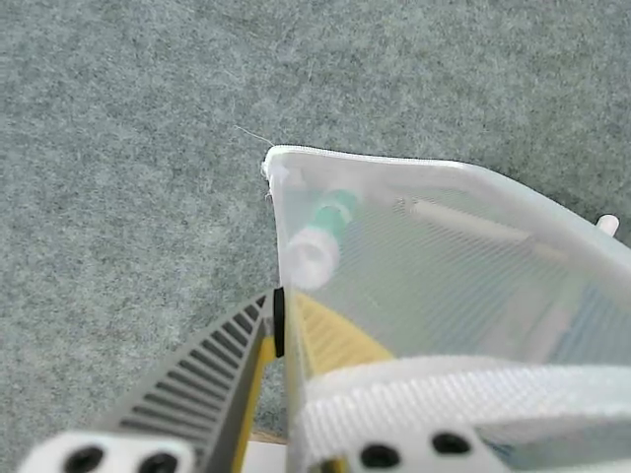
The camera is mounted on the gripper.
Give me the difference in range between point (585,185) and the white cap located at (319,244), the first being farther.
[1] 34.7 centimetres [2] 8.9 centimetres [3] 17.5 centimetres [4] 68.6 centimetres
2
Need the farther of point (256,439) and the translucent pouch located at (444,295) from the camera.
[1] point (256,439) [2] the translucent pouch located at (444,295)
1
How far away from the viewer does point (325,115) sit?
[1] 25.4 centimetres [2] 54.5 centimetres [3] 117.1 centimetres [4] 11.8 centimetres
1
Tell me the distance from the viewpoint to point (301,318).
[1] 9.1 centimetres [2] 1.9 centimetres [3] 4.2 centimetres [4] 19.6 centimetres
1
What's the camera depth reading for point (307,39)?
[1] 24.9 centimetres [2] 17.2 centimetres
1
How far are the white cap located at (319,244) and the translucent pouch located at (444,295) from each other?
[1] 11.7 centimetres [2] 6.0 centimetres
2
